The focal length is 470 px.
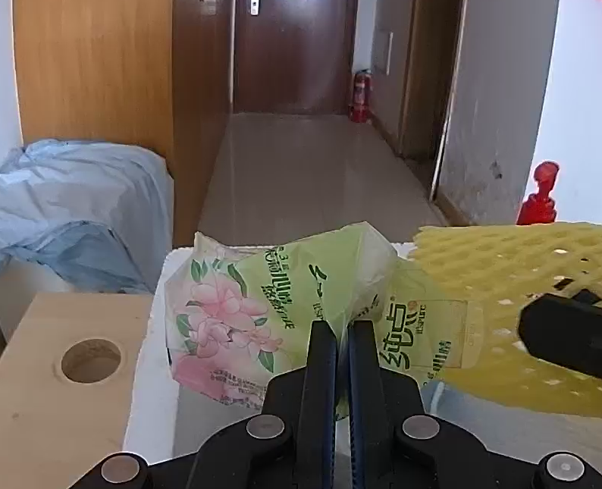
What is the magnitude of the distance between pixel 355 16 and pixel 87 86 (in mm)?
2884

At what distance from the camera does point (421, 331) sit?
124 mm

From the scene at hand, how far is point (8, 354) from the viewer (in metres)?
0.381

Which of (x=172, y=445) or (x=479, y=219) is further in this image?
(x=479, y=219)

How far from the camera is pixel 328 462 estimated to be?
78 mm

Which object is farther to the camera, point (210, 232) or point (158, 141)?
point (210, 232)

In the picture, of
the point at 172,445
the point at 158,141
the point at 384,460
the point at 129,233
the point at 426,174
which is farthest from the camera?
the point at 426,174

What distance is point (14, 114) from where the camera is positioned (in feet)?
4.468

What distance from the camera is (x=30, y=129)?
1444mm

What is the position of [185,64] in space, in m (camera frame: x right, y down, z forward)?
(-0.445, -0.667, 1.629)

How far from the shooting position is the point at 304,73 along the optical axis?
12.603 feet

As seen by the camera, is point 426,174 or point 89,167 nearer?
point 89,167

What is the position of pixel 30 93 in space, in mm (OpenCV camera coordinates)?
(-959, -506, 1378)

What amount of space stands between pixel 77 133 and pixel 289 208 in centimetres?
118.4

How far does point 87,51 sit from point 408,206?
68.99 inches

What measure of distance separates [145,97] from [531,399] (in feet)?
5.037

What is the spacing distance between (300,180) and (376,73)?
153.3 centimetres

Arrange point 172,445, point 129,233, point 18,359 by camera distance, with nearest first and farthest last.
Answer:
point 172,445 < point 18,359 < point 129,233

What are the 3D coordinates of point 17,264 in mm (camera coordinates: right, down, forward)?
(-782, 67, 1118)

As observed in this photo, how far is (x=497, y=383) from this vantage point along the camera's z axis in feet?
0.429

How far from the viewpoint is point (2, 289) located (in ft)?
3.806

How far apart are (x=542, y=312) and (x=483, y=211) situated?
199.1cm

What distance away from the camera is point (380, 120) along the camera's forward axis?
3.545 m
